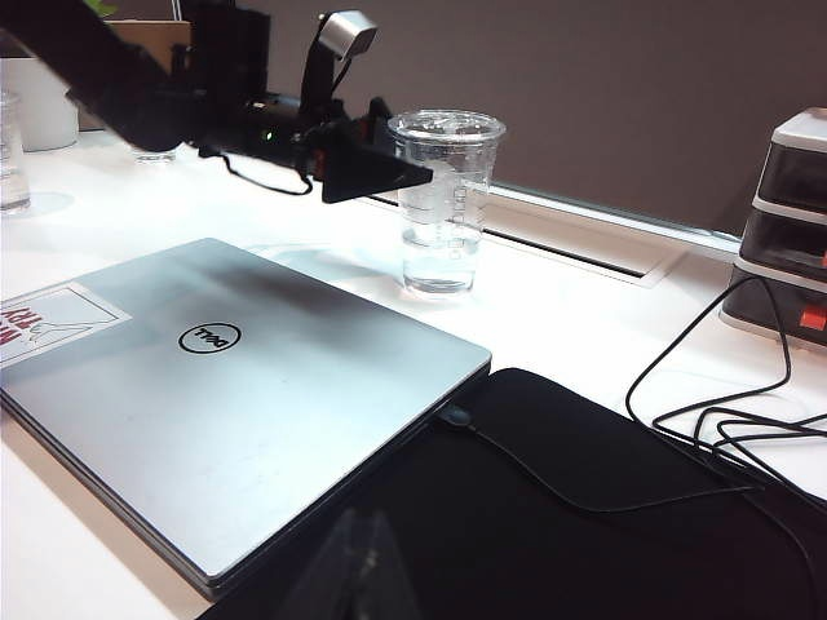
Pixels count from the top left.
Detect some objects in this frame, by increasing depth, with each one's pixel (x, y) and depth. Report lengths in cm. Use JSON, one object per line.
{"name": "black desk mat", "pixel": [476, 537], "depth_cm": 27.9}
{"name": "silver laptop", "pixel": [213, 394], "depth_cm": 34.9}
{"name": "small plastic drawer organizer", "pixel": [785, 235], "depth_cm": 44.6}
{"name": "clear plastic cup", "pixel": [442, 230], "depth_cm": 47.0}
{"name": "clear plastic cup", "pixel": [14, 190], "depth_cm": 64.8}

